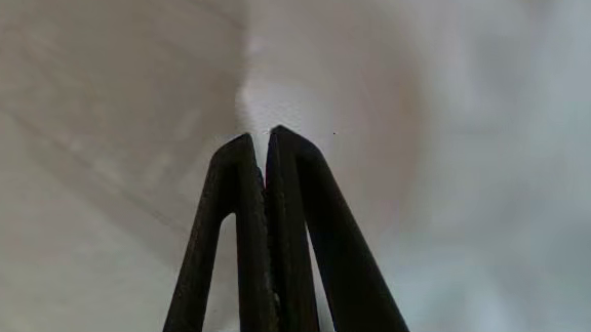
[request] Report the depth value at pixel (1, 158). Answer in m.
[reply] 0.669
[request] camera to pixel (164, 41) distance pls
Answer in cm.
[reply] 64.5
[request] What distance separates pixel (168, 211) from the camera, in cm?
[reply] 66.2
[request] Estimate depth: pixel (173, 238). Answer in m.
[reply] 0.660
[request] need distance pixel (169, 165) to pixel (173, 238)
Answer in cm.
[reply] 7.3
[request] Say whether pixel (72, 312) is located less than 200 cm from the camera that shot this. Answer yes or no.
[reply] Yes.
